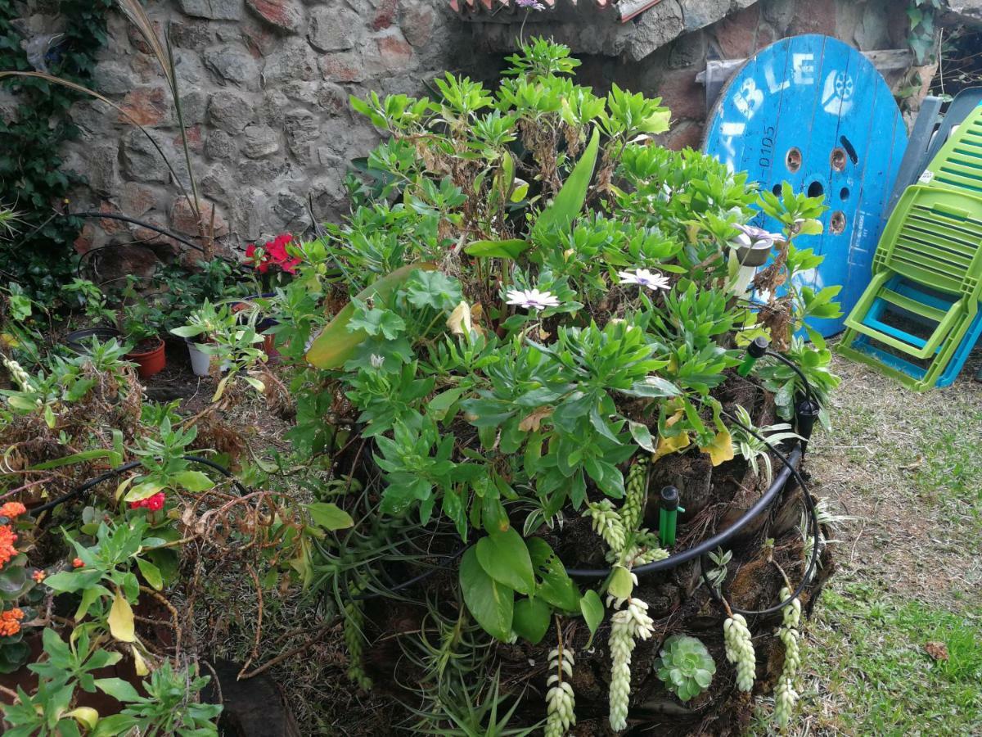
camera to the sprinkler nozzle at pixel (x=668, y=516) distance pls
Use m. -> Approximately 1.96 meters.
What's the as-the-crow-flies distance from the small potted plant at pixel (x=144, y=336) to the green leaf at pixel (x=338, y=330) in m? -> Approximately 2.06 meters.
Depth of point (x=704, y=205) from the viewer in m? -> Approximately 2.15 meters.
What's the camera depth reading for the blue cable spool at pixel (x=818, y=149) in m? -> Approximately 4.34 meters.
Give me the range from the camera to the black drip tube at pixel (x=128, y=467). Use m. -> Approximately 2.03 meters.
How far is the small potted plant at pixel (x=144, y=336) from me, looking through this camera in m? -> Approximately 3.88 meters.
